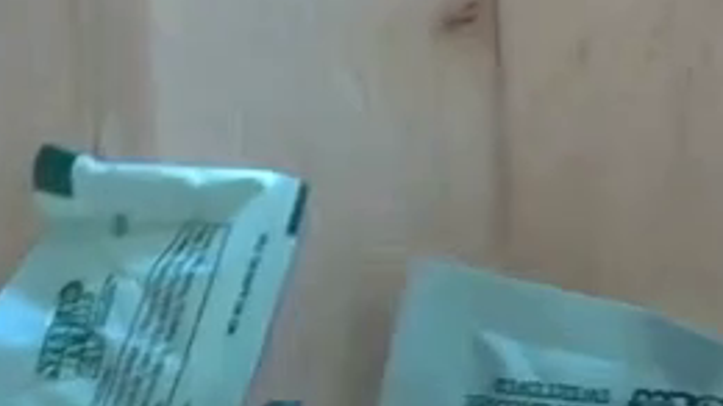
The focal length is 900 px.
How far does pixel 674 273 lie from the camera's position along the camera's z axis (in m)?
0.108

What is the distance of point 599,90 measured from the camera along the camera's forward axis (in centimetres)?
11.1

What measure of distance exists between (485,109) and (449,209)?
0.51 inches

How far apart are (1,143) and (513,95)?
66 mm

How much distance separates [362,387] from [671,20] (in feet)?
0.191

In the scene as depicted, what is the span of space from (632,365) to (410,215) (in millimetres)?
33

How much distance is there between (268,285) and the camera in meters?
0.113

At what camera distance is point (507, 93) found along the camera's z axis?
11.2 centimetres

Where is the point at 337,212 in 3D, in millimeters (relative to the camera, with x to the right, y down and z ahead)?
(-3, 1, 114)

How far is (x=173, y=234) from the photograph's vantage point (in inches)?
4.44

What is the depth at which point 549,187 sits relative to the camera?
111mm

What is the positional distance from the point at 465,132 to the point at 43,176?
52 mm

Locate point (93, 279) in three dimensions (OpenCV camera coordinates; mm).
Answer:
(-33, 10, 113)

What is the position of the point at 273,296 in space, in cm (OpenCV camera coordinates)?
(-1.1, 1.2, 11.3)

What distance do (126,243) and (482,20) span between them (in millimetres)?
51

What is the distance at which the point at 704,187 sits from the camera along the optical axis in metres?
0.108

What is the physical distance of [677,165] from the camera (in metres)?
0.109

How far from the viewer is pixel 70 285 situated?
0.113 meters
